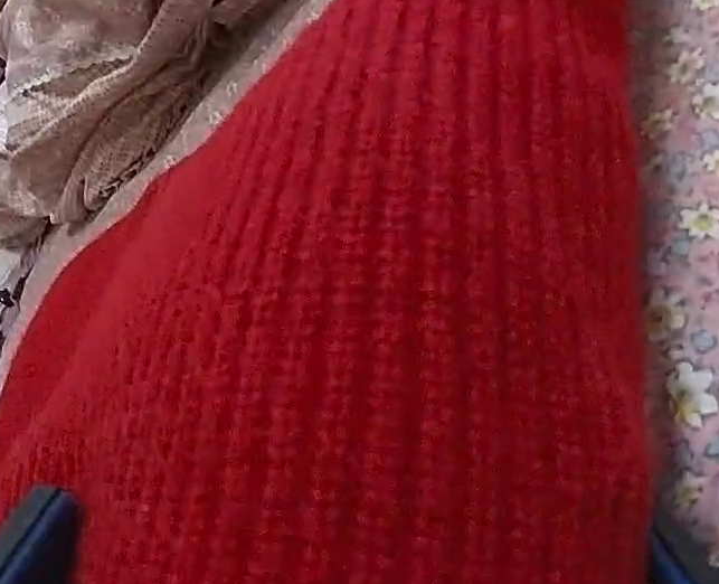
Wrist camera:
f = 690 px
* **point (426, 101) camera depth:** 11 centimeters
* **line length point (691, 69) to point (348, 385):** 12 centimeters
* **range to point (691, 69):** 14 centimeters
